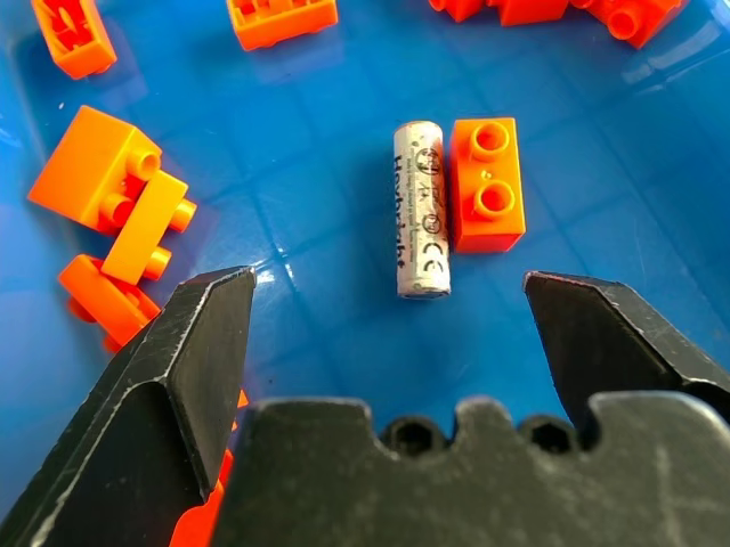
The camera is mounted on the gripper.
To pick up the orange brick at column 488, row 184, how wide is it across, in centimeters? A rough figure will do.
That'd be about 2 centimeters.
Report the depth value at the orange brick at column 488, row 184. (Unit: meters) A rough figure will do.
Around 0.12 meters.
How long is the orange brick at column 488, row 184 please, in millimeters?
It's 36 millimeters long.
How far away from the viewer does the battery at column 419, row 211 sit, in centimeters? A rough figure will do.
12 centimeters.
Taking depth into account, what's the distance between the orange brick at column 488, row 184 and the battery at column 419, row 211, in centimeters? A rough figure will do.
About 2 centimeters, straight-line.
